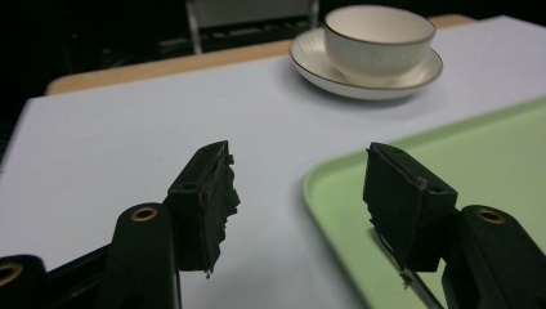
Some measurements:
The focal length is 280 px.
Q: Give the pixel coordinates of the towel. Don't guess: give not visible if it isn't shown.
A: not visible
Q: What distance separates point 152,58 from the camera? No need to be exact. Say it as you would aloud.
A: one hundred fifty-nine centimetres
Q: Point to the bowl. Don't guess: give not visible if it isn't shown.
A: 376,32
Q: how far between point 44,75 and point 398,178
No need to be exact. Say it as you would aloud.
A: one hundred fifty-five centimetres
